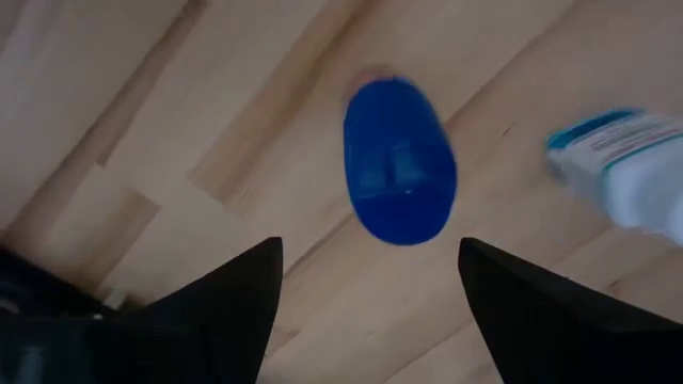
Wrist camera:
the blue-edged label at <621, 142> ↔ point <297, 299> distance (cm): 22.2
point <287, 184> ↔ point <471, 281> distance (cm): 14.6
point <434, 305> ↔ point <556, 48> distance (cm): 19.1
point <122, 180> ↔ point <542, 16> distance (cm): 26.3
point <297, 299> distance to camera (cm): 26.1
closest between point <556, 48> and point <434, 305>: point <556, 48>
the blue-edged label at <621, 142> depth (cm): 16.9
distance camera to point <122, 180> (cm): 21.6
